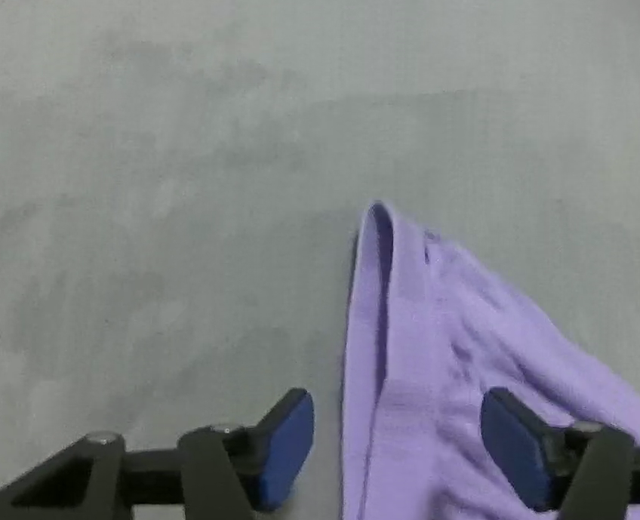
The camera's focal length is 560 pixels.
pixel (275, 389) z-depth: 21.3 centimeters
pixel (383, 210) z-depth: 29.0 centimeters
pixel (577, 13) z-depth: 73.6 centimeters
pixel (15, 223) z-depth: 22.7 centimeters
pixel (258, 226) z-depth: 26.6 centimeters
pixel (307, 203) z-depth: 28.6 centimeters
